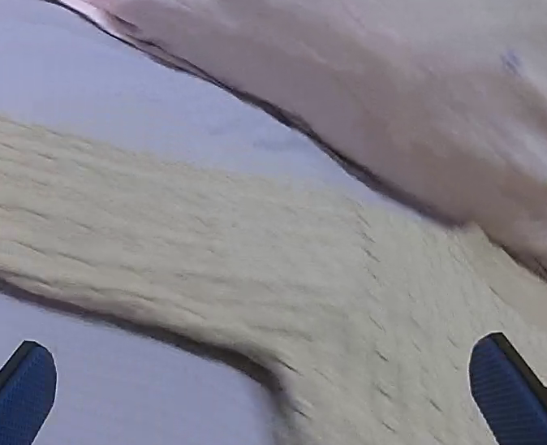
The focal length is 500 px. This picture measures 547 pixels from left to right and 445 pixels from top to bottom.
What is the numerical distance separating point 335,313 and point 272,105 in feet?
0.60

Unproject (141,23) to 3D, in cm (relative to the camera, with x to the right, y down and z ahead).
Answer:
(-10.3, -15.5, 35.9)

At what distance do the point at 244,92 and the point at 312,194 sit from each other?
0.345ft

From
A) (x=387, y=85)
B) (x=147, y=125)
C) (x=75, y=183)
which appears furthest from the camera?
(x=387, y=85)

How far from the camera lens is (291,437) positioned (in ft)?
0.59

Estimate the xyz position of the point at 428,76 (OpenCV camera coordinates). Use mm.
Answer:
(110, -102, 332)

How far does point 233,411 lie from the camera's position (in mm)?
180

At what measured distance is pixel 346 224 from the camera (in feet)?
1.00

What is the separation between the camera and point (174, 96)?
327 millimetres

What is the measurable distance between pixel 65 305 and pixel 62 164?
0.08 metres

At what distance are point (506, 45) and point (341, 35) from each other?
12.6 centimetres

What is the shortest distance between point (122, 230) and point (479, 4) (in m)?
0.29

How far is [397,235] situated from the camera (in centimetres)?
32.5

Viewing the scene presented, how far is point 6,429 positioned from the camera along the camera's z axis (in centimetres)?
8.7

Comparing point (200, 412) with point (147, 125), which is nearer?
point (200, 412)

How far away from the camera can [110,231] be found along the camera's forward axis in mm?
208

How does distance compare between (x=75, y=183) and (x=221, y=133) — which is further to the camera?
(x=221, y=133)

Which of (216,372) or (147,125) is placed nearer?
(216,372)

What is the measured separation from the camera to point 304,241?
27.2cm

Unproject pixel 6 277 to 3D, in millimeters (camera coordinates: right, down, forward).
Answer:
(-99, 21, 167)

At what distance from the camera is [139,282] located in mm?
194

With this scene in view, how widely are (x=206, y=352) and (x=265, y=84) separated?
0.727 feet

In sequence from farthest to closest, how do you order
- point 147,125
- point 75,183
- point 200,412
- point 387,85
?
point 387,85 > point 147,125 > point 75,183 > point 200,412
